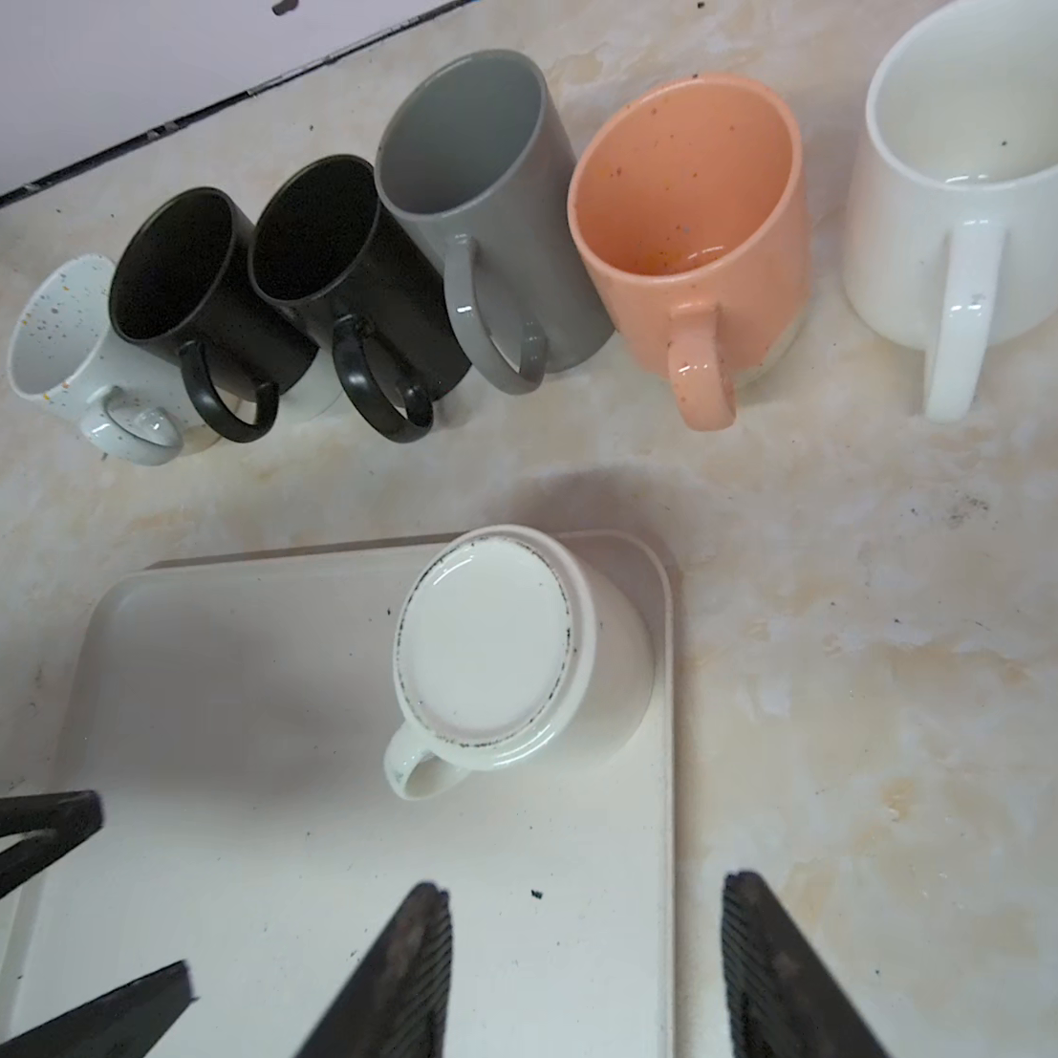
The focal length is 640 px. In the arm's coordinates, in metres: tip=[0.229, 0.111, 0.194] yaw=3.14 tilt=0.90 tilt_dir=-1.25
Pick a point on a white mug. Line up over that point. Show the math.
White mug: pixel (485, 656)
Where the gripper would land: (747, 847)
Error right in the picture ~ -0.071 m
Error up in the picture ~ 0.060 m
Picture right, in the arm's axes = (cos(yaw), sin(yaw)) = (cos(3.14), sin(3.14)) = (-1.000, 0.002)
Picture up, in the arm's axes = (-sin(yaw), cos(yaw)) = (-0.002, -1.000)
Move = error right * picture right + error up * picture up = -0.071 * (-1.000, 0.002) + 0.060 * (-0.002, -1.000) = (0.071, -0.060) m
Target = tip + move = (0.229, 0.111) + (0.071, -0.060) = (0.300, 0.051) m
Distance to move = sqrt(0.071**2 + (-0.060)**2) = 0.093 m
Lined up already (within 0.02 m)? 0.093 >= 0.02, so no
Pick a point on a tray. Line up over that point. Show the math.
Tray: pixel (287, 794)
Where the gripper would land: (747, 847)
Error right in the picture ~ -0.232 m
Error up in the picture ~ 0.022 m
Picture right, in the arm's axes = (cos(yaw), sin(yaw)) = (cos(3.14), sin(3.14)) = (-1.000, 0.002)
Picture up, in the arm's axes = (-sin(yaw), cos(yaw)) = (-0.002, -1.000)
Move = error right * picture right + error up * picture up = -0.232 * (-1.000, 0.002) + 0.022 * (-0.002, -1.000) = (0.232, -0.022) m
Target = tip + move = (0.229, 0.111) + (0.232, -0.022) = (0.461, 0.089) m
Distance to move = sqrt(0.232**2 + (-0.022)**2) = 0.233 m
Lined up already (within 0.02 m)? 0.233 >= 0.02, so no
